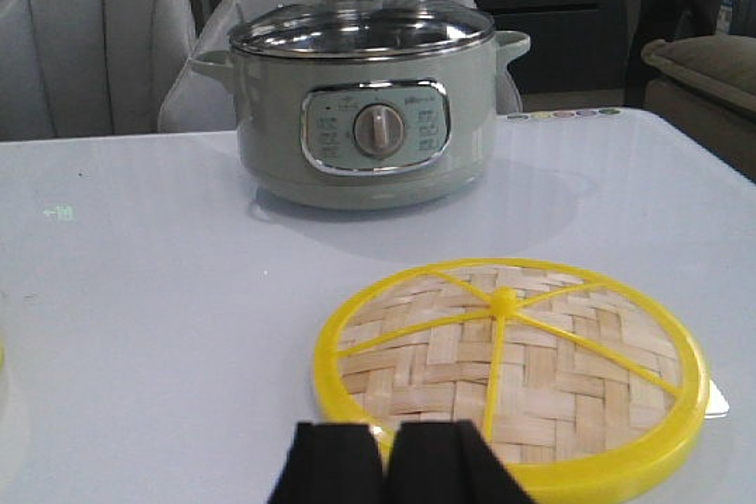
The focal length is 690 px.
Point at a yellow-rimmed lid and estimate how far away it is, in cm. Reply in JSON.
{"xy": [512, 379], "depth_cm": 35.1}
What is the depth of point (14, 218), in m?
0.638
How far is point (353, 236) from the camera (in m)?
0.581
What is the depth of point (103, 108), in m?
1.462
